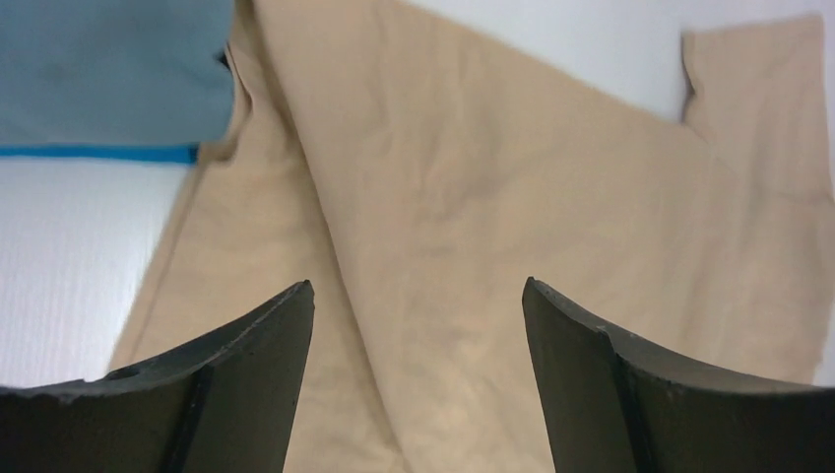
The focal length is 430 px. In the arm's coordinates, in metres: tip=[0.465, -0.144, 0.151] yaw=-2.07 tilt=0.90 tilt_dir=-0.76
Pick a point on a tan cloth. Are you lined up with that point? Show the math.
Tan cloth: at (496, 177)
Spot straight below the gripper: (354, 263)
Offset right in the image ≈ 0.101 m
Offset up in the image ≈ 0.059 m
Image right, in the arm's axes = (cos(yaw), sin(yaw)) = (cos(-2.07), sin(-2.07)) = (-0.479, -0.878)
Image up, in the arm's axes = (-sin(yaw), cos(yaw)) = (0.878, -0.479)
Move = offset right · image right + offset up · image up = 0.101 · (-0.479, -0.878) + 0.059 · (0.878, -0.479) = (0.003, -0.117) m
New position = tip + move = (0.465, -0.144) + (0.003, -0.117) = (0.468, -0.261) m
Distance to move = √(0.003² + (-0.117)²) = 0.117 m
Lined up (within 0.02 m)? 0.117 ≥ 0.02, so no
